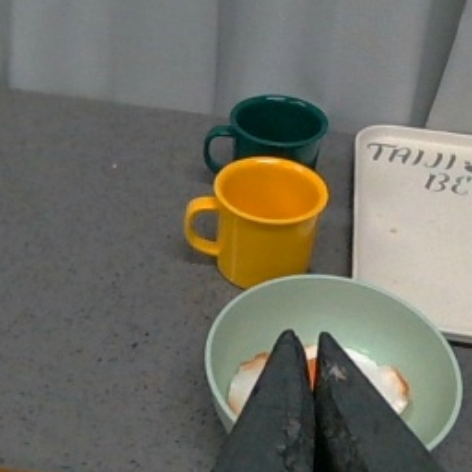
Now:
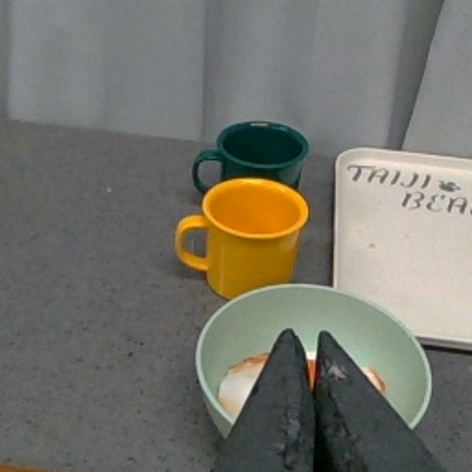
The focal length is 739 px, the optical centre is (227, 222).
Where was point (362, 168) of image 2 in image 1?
[383, 147]
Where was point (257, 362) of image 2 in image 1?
[263, 360]
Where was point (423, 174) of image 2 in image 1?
[448, 154]
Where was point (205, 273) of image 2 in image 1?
[216, 258]
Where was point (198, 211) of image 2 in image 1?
[209, 191]
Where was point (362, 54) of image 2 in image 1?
[386, 25]
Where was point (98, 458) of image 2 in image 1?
[98, 460]
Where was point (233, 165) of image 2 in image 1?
[247, 141]
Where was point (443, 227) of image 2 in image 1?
[469, 212]
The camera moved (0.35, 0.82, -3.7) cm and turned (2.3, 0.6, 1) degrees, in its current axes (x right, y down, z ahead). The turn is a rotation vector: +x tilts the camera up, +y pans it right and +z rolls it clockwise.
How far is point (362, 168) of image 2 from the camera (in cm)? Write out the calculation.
Match in image 1: (383, 147)
Lens distortion: small
Without the rotation = (383, 147) rotated by (-2.3, -0.6, -1) degrees = (373, 174)
Disparity in x = 373 - 362 = 11 px
Pixels from centre = 373 - 227 = 146 px
Depth = (focal length * move right - pixels from centre * move ahead) / disparity = (739 * 0.35 - 146 * (-3.7)) / 11 = (258.65 - (-540.2)) / 11 = 798.85 / 11 = 72.6 cm
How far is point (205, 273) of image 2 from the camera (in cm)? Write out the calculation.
Match in image 1: (216, 258)
Lens distortion: small
Without the rotation = (216, 258) rotated by (-2.3, -0.6, -1) degrees = (209, 288)
Disparity in y = 288 - 273 = 15 px
Pixels from centre = 288 - 222 = 66 px
Depth = (focal length * move down - pixels from centre * move ahead) / disparity = (739 * 0.82 - 66 * (-3.7)) / 15 = (605.98 - (-244.2)) / 15 = 850.18 / 15 = 56.7 cm
